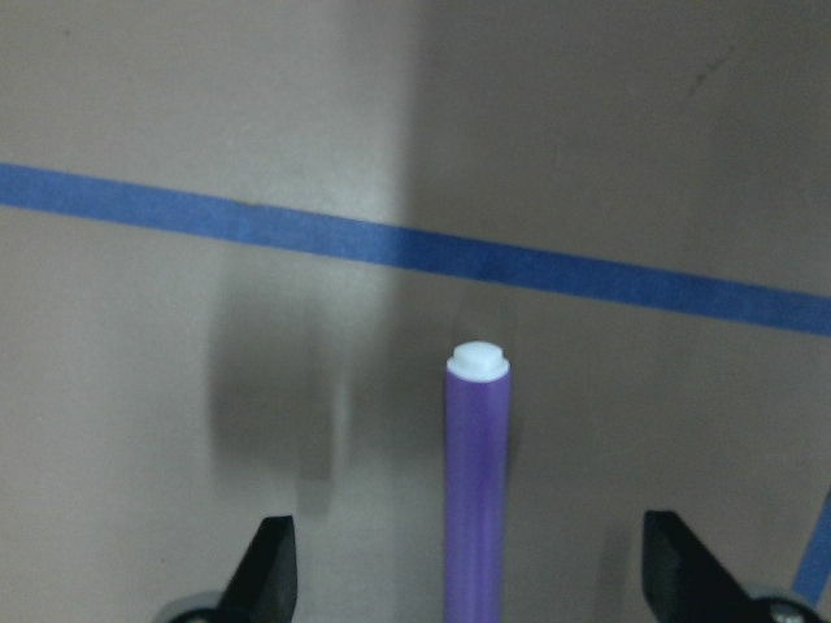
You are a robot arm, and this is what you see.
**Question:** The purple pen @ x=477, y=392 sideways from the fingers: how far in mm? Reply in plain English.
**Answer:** Probably 2 millimetres right.

